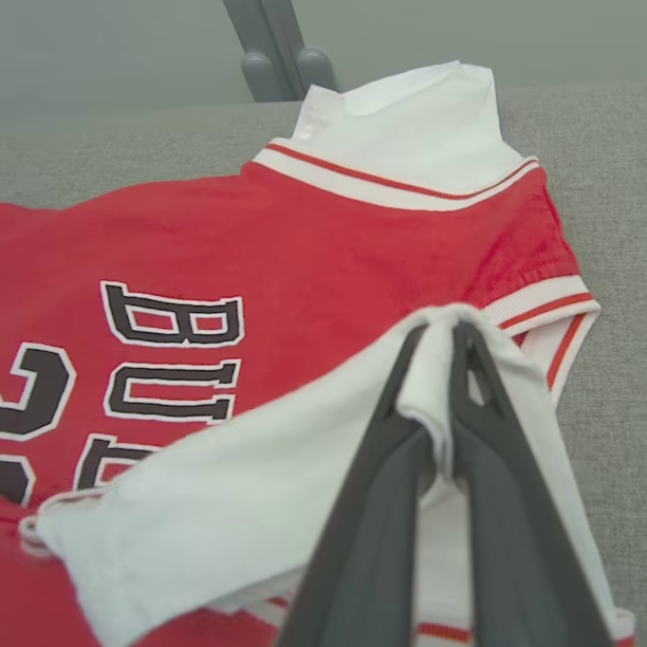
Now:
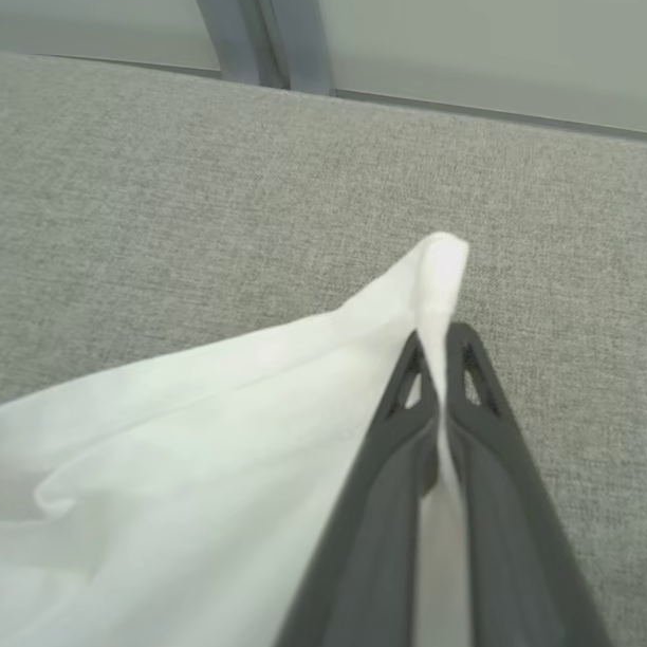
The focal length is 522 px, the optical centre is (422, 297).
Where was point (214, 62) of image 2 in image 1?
hidden
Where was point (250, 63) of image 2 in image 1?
hidden
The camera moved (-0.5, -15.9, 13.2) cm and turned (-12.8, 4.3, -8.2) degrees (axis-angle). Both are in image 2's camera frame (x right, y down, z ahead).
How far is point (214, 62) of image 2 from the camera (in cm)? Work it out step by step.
In image 1: hidden, so can't triangulate
Depth: about 50.8 cm
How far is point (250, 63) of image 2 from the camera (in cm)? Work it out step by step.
In image 1: hidden, so can't triangulate
Depth: about 50.2 cm
